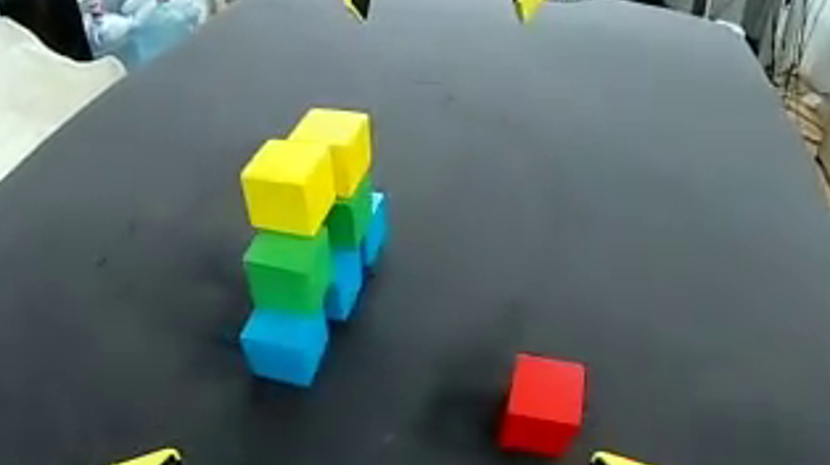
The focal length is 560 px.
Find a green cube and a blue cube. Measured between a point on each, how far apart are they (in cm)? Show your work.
Green cube: pixel (289, 270), depth ≈ 23.0 cm
Blue cube: pixel (284, 344), depth ≈ 23.9 cm
Difference across the image ≈ 3.3 cm
Depth difference = 23.9 − 23.0 = 0.9 cm
Total distance = √(difference across the image² + depth difference²) = √(3.3² + 0.9²) = 3.4 cm
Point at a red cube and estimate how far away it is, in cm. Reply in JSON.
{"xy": [548, 389], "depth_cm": 21.7}
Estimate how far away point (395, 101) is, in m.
0.453
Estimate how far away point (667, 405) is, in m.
0.239
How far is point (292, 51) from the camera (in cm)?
54.2
